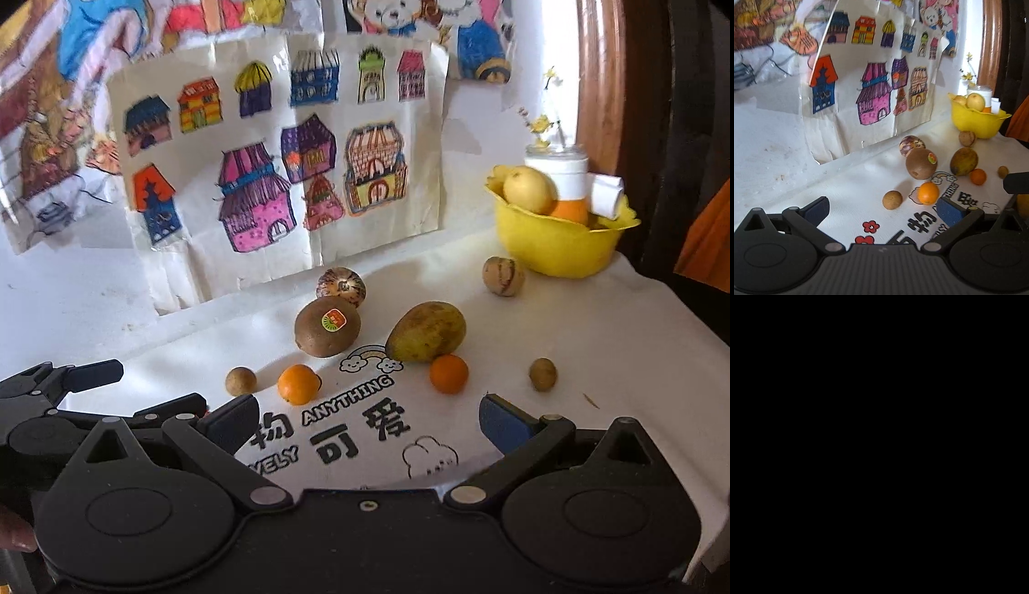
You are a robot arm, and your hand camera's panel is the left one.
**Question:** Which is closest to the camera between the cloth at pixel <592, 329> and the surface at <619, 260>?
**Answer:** The cloth at pixel <592, 329>

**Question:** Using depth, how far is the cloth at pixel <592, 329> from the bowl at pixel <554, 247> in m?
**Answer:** 0.105 meters

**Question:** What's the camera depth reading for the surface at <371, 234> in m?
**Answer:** 0.409 meters

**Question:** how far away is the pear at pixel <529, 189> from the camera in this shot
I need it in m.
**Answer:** 0.317 meters

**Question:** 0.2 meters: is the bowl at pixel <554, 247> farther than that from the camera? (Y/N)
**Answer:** Y

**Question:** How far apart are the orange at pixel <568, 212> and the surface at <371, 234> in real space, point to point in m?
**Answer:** 0.245 meters

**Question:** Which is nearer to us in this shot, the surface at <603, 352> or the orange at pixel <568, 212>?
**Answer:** The surface at <603, 352>

